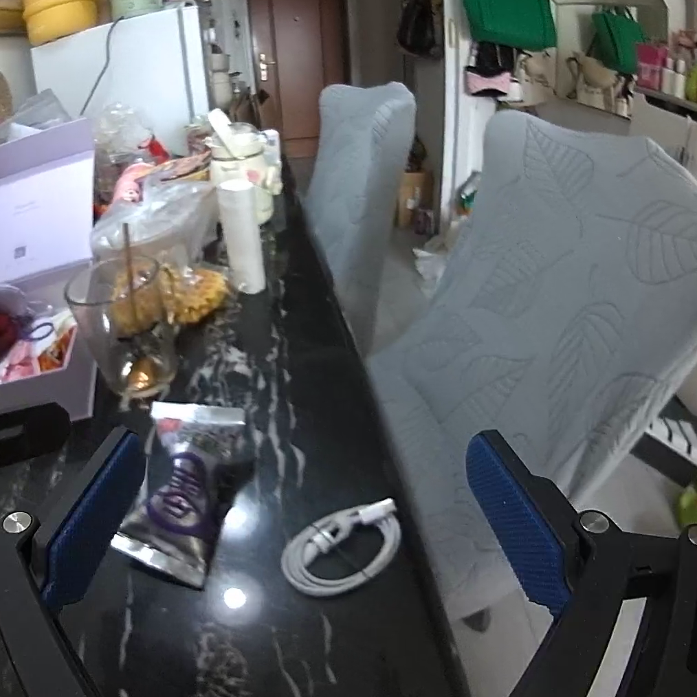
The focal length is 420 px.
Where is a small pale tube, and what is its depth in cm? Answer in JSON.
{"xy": [236, 193], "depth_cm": 43.8}
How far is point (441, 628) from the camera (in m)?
0.187
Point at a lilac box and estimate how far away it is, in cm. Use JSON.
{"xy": [30, 224], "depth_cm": 50.1}
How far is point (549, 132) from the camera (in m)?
0.461
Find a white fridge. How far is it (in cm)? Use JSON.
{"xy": [156, 72], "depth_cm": 98.2}
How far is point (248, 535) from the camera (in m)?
0.250
